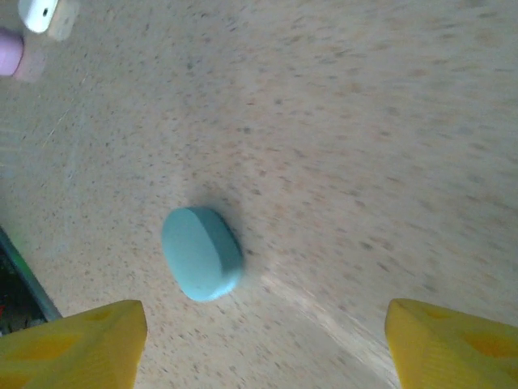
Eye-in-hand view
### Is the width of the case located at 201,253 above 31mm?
Yes

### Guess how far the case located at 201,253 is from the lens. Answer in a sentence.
The picture puts the case located at 201,253 at a depth of 182mm.

